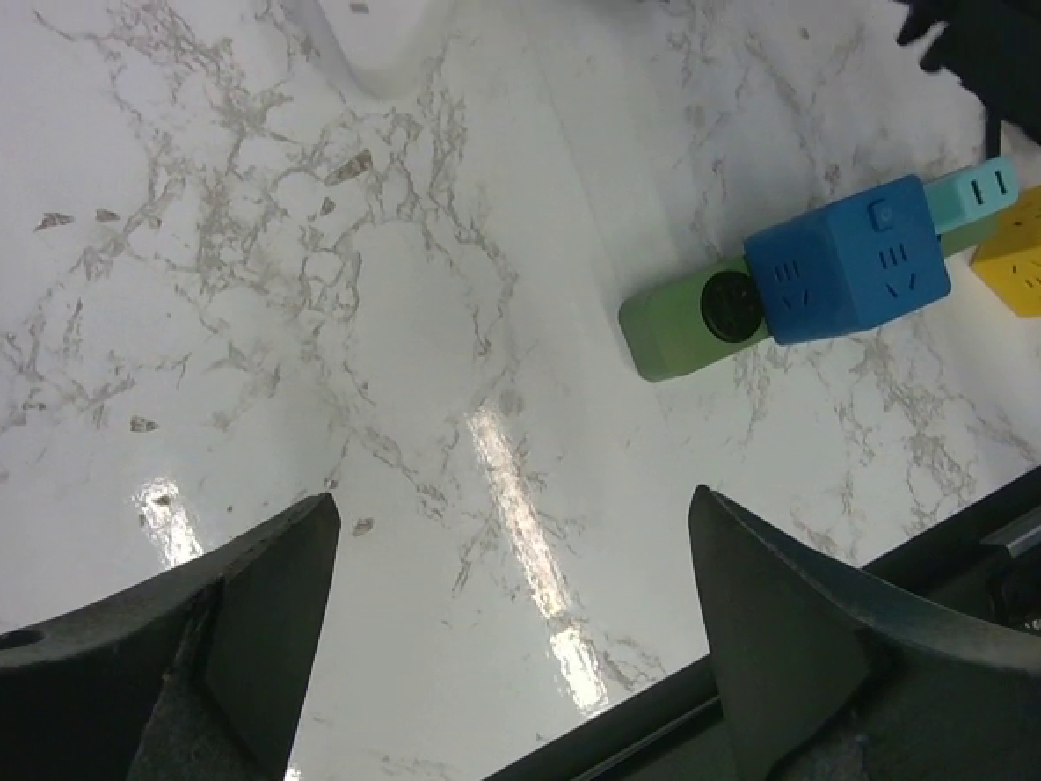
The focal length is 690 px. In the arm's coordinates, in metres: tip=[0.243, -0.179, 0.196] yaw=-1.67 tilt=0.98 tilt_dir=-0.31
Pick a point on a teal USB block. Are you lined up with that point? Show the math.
Teal USB block: pixel (968, 194)
Going straight down, the gripper lands at: (398, 491)
Error right in the picture ≈ 0.272 m
Error up in the picture ≈ 0.147 m
Picture right, in the arm's axes = (cos(yaw), sin(yaw)) = (cos(-1.67), sin(-1.67)) = (-0.099, -0.995)
Picture up, in the arm's axes = (-sin(yaw), cos(yaw)) = (0.995, -0.099)
Move = error right × picture right + error up × picture up = 0.272 × (-0.099, -0.995) + 0.147 × (0.995, -0.099) = (0.119, -0.285) m
New position = tip + move = (0.243, -0.179) + (0.119, -0.285) = (0.362, -0.464) m
Length of the move = √(0.119² + (-0.285)²) = 0.309 m
Lined up (within 0.02 m)? 0.309 ≥ 0.02, so no
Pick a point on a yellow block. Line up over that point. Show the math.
Yellow block: pixel (1022, 262)
Going straight down, the gripper lands at: (398, 491)
Error right in the picture ≈ 0.373 m
Error up in the picture ≈ 0.135 m
Picture right, in the arm's axes = (cos(yaw), sin(yaw)) = (cos(-1.67), sin(-1.67)) = (-0.099, -0.995)
Picture up, in the arm's axes = (-sin(yaw), cos(yaw)) = (0.995, -0.099)
Move = error right × picture right + error up × picture up = 0.373 × (-0.099, -0.995) + 0.135 × (0.995, -0.099) = (0.097, -0.385) m
New position = tip + move = (0.243, -0.179) + (0.097, -0.385) = (0.340, -0.564) m
Length of the move = √(0.097² + (-0.385)²) = 0.397 m
Lined up already (within 0.02 m)? 0.397 ≥ 0.02, so no
